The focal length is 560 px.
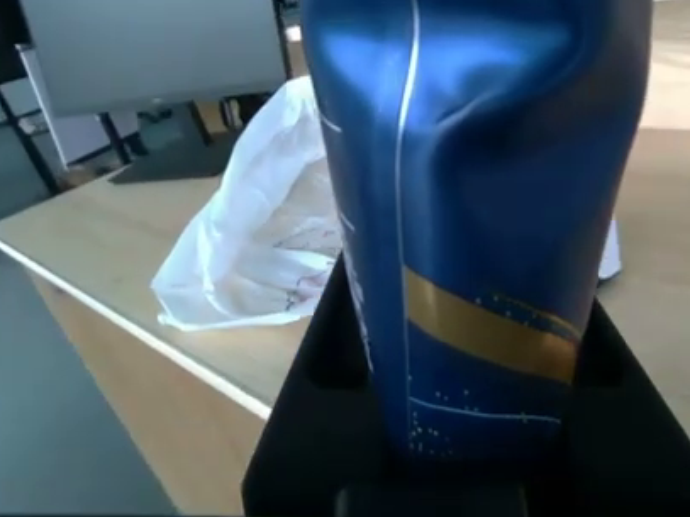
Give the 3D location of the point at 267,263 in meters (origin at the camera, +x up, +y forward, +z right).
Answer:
(-0.005, 0.548, -0.074)

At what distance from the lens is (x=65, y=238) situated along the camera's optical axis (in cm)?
84.4

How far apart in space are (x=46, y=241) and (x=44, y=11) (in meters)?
0.453

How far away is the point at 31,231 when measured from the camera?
0.918 m

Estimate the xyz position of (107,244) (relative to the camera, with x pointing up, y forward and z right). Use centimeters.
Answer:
(1.8, 76.2, -30.8)

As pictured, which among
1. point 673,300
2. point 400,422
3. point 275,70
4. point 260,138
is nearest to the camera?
point 400,422

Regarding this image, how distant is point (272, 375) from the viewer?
422 millimetres

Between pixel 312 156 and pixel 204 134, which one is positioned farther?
pixel 204 134

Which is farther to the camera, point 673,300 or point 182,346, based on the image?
point 182,346

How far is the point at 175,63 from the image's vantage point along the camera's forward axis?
2.983 ft

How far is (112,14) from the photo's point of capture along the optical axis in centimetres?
93.9

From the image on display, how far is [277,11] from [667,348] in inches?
26.61

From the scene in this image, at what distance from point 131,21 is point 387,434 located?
100.6 centimetres

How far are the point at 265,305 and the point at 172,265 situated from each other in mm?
119

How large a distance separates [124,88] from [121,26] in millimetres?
102

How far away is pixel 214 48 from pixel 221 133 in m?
0.213

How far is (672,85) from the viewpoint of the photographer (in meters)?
0.547

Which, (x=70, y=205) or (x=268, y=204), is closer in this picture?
(x=268, y=204)

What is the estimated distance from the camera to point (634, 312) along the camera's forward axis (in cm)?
35.3

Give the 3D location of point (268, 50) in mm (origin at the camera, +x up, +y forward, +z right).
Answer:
(301, 809, -109)

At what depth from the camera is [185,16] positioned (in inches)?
34.11

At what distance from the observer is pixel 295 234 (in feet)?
1.997

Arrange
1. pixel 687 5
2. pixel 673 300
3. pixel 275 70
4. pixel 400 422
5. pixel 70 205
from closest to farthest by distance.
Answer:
1. pixel 400 422
2. pixel 673 300
3. pixel 687 5
4. pixel 275 70
5. pixel 70 205
